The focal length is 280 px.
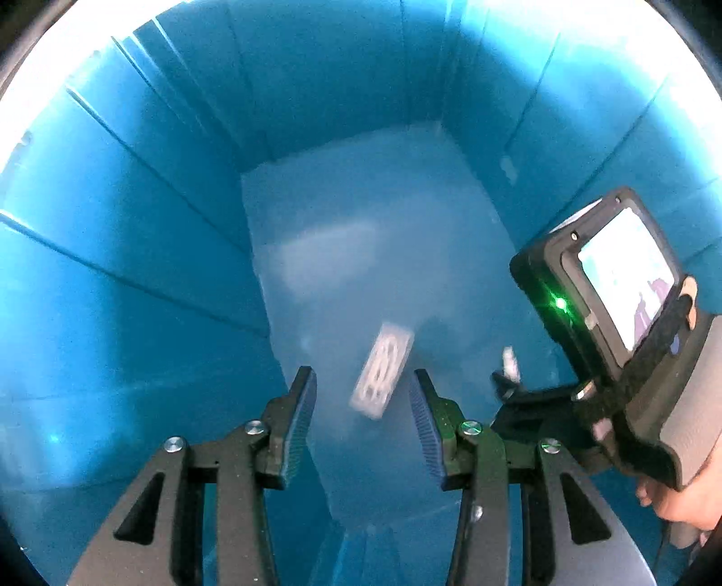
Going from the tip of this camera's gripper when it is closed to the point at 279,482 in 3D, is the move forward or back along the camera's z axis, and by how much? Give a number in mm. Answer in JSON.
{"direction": "back", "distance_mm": 71}

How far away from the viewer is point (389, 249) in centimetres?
21.9

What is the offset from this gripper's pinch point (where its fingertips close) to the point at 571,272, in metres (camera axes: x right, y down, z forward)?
(0.061, -0.044, -0.068)

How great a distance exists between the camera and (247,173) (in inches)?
9.39

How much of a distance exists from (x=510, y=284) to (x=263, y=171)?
25.0cm

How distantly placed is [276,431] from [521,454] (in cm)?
7.3

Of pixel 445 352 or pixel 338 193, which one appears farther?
pixel 338 193

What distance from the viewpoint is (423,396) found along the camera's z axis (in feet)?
0.315

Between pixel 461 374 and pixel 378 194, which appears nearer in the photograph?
pixel 461 374

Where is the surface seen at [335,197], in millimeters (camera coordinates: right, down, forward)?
(-22, -94, 230)

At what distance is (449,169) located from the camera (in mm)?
229

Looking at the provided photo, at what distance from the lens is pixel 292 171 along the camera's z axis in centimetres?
23.7

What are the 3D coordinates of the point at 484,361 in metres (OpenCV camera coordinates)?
(0.098, 0.045, 0.201)

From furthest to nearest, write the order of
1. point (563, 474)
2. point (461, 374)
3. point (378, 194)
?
point (378, 194)
point (461, 374)
point (563, 474)

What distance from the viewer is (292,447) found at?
0.072m

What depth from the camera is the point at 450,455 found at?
0.065 meters

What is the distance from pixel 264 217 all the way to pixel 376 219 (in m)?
0.099

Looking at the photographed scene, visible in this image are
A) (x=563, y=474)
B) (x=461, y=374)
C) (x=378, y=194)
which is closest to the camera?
(x=563, y=474)

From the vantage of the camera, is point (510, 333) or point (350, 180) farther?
point (350, 180)

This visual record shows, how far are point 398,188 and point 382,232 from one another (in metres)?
0.046

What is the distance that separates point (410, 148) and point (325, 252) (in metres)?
0.133

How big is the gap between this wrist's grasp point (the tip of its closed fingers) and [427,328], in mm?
94

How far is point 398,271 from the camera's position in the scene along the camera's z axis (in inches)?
8.50

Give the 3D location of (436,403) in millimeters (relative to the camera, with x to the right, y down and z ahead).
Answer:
(26, 34, 90)

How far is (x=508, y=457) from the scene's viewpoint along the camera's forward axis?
60 mm

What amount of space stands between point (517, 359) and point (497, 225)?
4.60 inches

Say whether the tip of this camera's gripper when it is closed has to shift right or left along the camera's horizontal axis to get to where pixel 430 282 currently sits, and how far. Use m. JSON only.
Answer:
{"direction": "right", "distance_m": 0.055}
